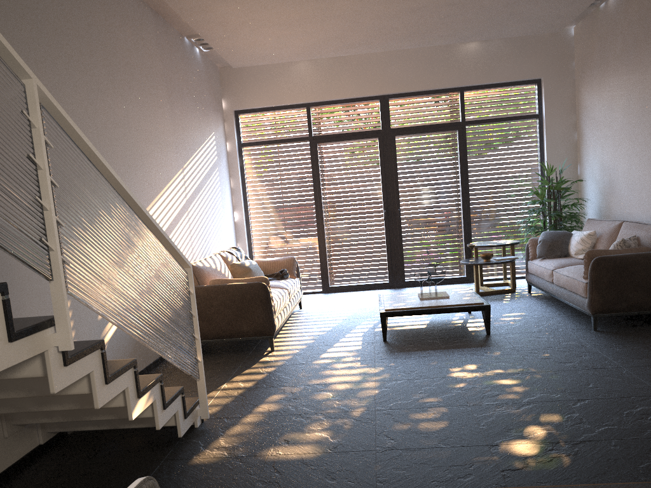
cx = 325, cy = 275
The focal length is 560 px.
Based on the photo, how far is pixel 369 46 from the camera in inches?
297

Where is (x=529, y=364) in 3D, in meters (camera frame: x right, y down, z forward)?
(1.58, 0.69, 4.36)

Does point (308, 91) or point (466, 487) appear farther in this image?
point (308, 91)

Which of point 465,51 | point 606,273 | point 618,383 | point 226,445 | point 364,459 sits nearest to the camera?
point 364,459

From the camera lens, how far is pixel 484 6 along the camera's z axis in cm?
634

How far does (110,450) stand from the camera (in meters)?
3.40

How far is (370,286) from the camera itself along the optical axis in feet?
28.7

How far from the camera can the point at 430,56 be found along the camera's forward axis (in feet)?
26.7

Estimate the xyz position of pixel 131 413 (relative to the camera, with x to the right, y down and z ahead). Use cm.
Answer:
(-94, 67, 272)

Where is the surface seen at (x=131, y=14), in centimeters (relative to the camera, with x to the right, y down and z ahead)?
(-183, -246, 532)

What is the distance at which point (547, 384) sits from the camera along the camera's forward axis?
3.88 metres

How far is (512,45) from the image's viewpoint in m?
8.04

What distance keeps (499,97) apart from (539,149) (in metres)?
0.97

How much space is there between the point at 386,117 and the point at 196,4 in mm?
3619

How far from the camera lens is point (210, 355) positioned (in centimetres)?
550

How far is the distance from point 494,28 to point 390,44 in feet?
4.40

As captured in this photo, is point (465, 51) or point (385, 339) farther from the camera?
point (465, 51)

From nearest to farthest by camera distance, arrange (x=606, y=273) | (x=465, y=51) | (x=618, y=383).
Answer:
(x=618, y=383) < (x=606, y=273) < (x=465, y=51)

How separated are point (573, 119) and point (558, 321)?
3855 mm

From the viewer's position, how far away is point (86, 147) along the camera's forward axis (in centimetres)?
237

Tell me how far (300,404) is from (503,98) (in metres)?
6.28

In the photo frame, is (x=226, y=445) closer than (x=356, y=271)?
Yes

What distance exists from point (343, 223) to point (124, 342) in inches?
186
